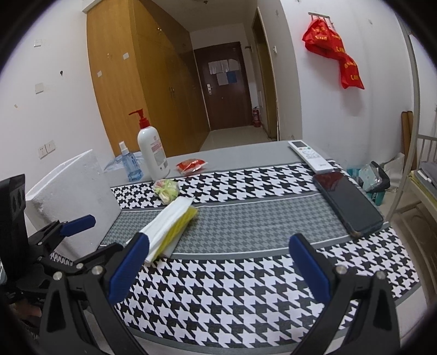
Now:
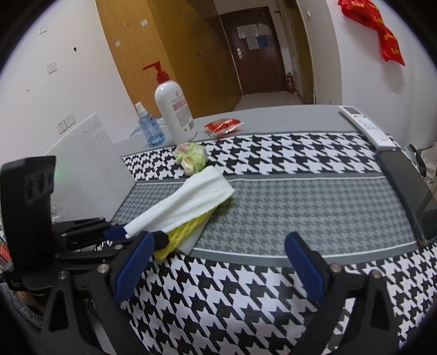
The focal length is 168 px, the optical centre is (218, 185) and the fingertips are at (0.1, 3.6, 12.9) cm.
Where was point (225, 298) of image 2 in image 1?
[198, 282]
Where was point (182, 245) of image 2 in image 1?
[165, 250]
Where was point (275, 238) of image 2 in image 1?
[229, 242]
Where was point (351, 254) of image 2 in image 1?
[285, 248]
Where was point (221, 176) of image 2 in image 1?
[191, 204]
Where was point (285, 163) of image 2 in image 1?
[237, 193]
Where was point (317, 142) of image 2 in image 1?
[265, 175]
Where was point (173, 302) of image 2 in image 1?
[160, 290]
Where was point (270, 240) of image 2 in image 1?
[226, 243]
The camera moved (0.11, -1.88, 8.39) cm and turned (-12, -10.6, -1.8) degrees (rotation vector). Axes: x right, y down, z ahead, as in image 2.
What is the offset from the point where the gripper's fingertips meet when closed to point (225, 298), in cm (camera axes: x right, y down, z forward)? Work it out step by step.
In image 1: (198, 282)
Lens distortion: noticeable, but triangulation still works here
Corrected for the turn = (198, 282) rotated by (12, 10.6, 1.8) degrees = (227, 239)
Parallax in y = 239 - 298 = -59 px
Pixels from centre = 239 - 185 = 54 px
Depth = (focal length * move down - pixels from centre * move ahead) / parallax = (168 * (-1.88) - 54 * 8.39) / (-59) = (-315.84 - 453.06) / (-59) = -768.9 / (-59) = 13.0 cm
Right of the camera: about 0.6 cm
Down from the camera: about 10.4 cm
From the fingertips = (right, down, depth) - fingertips = (0.6, 10.4, 13.0) - (0.1, 3.6, 12.9) = (0.5, 6.8, 0.1) cm
If I closed now, would that point be between the fingertips? no
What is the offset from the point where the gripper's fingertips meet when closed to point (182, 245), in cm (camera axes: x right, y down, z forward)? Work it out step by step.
In image 1: (165, 250)
Lens distortion: too large to triangulate
Depth: about 16.4 cm
Right of the camera: about -3.8 cm
Down from the camera: about 6.2 cm
From the fingertips = (right, down, depth) - fingertips = (-3.8, 6.2, 16.4) - (0.1, 3.6, 12.9) = (-3.9, 2.6, 3.5) cm
If I closed now, would that point be between the fingertips? no
